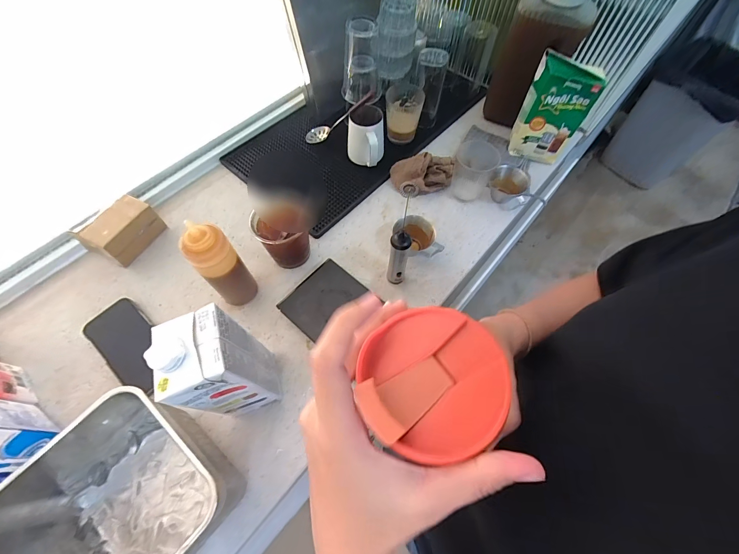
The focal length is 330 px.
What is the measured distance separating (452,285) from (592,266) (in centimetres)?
132.2

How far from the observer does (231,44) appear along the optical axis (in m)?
0.726

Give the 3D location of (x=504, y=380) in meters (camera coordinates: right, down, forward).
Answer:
(0.068, 0.052, 0.165)

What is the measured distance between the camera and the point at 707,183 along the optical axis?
62.83 inches

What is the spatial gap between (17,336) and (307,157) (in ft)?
1.844

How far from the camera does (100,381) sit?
0.479m

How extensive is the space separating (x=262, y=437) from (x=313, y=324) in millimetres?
169

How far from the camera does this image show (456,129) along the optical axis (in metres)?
0.710

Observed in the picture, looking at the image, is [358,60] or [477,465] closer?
[477,465]

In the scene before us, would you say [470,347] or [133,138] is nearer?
[470,347]

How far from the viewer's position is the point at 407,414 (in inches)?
6.53

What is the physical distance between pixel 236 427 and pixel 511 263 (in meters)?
1.205

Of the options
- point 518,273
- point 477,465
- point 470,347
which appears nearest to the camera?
point 477,465

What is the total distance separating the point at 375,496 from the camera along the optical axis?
5.97 inches

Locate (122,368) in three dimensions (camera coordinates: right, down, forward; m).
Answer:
(-0.366, 0.135, 0.486)

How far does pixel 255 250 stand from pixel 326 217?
0.143 meters

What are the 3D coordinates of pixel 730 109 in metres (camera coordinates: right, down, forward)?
(1.283, -0.596, 1.164)

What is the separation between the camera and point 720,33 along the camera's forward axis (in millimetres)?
1362

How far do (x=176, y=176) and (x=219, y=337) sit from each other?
466mm

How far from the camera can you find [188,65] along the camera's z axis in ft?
2.660

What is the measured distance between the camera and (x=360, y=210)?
0.634m

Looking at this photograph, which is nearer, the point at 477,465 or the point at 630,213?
the point at 477,465

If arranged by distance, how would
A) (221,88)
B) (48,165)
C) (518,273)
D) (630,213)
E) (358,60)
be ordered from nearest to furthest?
(358,60), (221,88), (48,165), (518,273), (630,213)
